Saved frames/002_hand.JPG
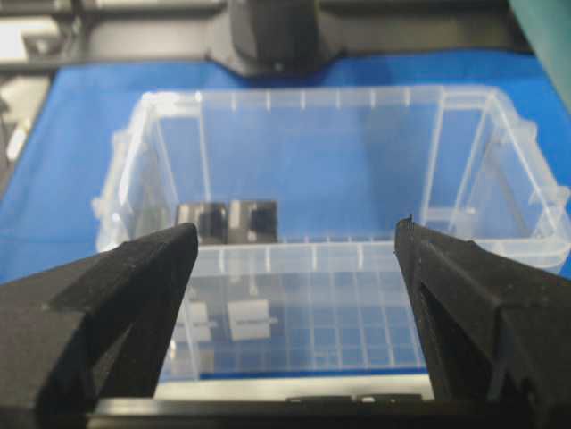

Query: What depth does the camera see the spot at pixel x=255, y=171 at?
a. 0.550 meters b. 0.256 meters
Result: a
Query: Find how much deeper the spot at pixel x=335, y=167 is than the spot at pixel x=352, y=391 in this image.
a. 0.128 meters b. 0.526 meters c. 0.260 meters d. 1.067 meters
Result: a
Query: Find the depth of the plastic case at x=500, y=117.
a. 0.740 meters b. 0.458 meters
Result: b
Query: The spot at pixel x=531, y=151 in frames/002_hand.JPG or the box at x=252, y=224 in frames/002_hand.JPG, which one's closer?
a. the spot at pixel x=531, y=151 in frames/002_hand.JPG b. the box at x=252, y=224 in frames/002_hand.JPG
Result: a
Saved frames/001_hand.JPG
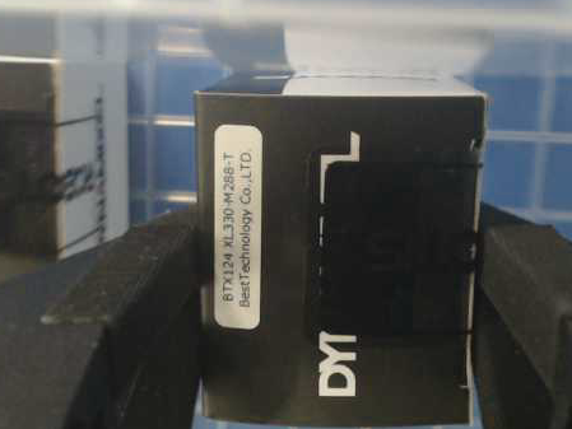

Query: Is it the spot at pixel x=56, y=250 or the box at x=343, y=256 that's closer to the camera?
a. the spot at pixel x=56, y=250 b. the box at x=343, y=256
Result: b
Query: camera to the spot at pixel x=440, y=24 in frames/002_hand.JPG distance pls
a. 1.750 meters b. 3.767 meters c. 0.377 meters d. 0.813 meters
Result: d
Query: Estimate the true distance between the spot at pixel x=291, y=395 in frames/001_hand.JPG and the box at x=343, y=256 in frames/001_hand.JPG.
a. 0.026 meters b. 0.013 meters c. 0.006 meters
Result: a
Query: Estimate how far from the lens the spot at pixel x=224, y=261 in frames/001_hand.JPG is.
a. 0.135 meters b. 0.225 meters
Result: a
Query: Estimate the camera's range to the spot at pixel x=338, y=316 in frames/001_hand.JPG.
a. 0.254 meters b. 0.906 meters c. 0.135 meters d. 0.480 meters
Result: c
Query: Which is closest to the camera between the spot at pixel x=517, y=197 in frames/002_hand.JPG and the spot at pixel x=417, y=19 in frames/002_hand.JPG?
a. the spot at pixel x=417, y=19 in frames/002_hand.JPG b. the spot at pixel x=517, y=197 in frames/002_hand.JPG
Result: b
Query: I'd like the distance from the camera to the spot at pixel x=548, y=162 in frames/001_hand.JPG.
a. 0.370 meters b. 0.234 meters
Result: b
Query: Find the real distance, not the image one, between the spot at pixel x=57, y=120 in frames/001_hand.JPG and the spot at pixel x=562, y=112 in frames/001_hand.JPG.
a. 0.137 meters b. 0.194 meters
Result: a
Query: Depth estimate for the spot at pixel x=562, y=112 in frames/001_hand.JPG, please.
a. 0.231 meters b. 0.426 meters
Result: a
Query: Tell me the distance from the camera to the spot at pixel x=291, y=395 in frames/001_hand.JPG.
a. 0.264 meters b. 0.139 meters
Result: b
